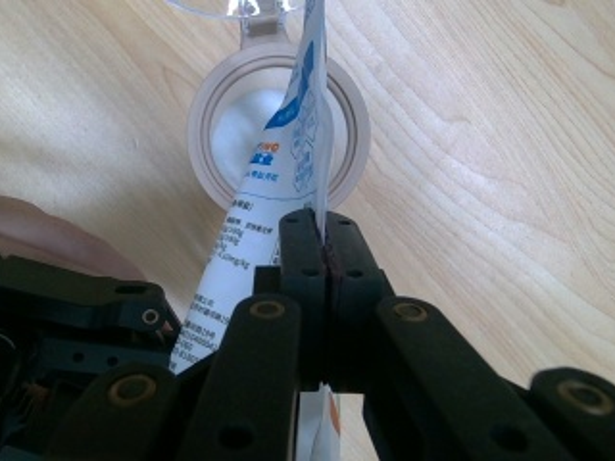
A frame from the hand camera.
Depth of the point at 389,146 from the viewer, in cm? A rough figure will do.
28 cm
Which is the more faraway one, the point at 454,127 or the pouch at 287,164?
the point at 454,127
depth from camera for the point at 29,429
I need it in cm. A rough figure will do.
13 cm
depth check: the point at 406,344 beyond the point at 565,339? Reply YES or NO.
NO
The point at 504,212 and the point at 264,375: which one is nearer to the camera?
the point at 264,375
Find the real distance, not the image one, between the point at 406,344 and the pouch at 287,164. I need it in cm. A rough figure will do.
9 cm
